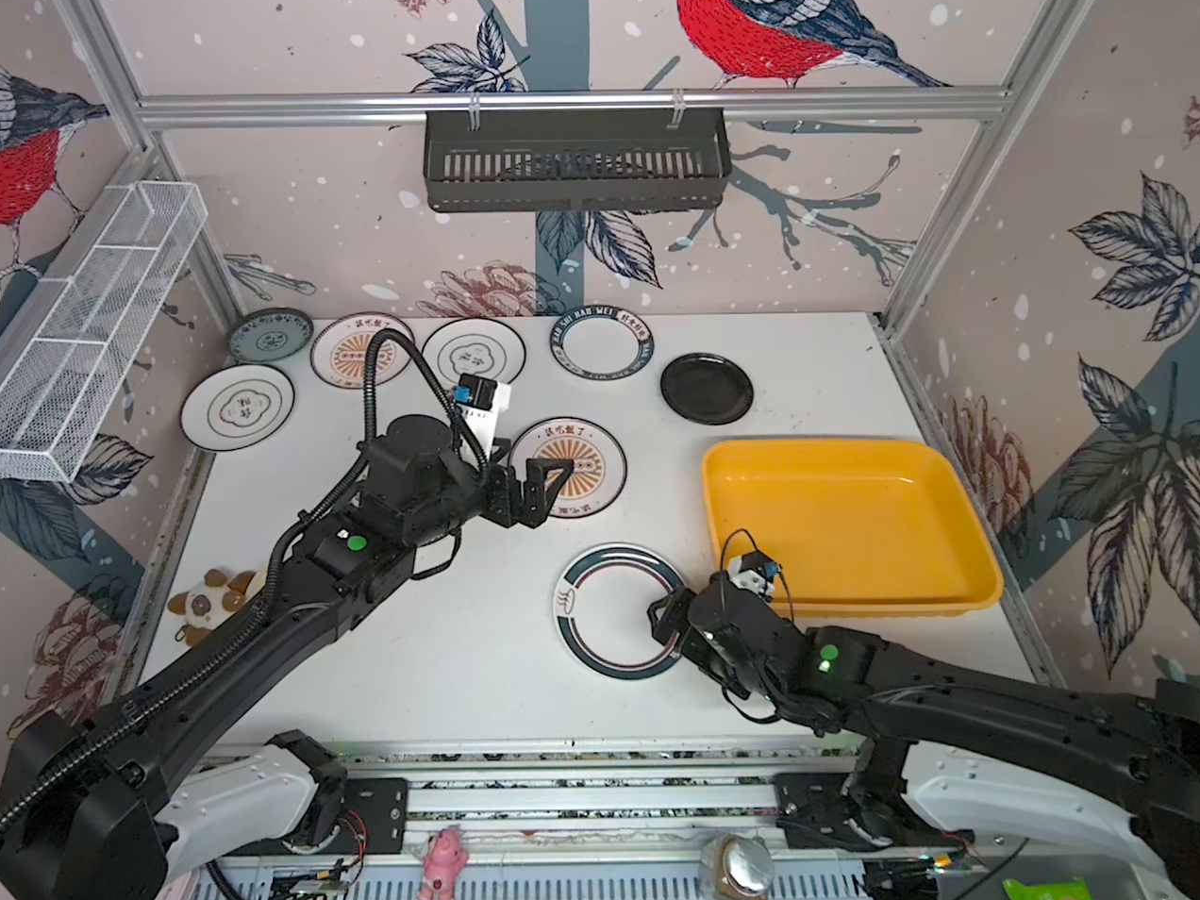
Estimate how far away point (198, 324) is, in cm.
114.7
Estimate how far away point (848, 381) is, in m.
1.147
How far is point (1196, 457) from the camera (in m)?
0.682
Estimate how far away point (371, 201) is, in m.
1.076
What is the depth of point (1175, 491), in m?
0.706
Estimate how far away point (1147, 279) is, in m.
0.731
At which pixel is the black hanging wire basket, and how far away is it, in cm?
(533, 159), 107.3 cm
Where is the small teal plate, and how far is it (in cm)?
(267, 334), 121.4 cm
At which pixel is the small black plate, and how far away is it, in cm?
(707, 389), 112.4 cm
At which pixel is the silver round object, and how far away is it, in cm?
(738, 870), 62.3 cm
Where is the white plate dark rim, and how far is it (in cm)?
(237, 406), 111.2 cm
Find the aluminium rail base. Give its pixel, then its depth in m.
(542, 829), 0.734 m
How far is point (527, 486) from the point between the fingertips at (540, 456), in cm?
9.9
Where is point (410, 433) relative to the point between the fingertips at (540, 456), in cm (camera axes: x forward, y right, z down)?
-16.9, -11.4, -3.8
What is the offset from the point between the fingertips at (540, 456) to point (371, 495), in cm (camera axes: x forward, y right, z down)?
-17.4, -14.7, 1.5
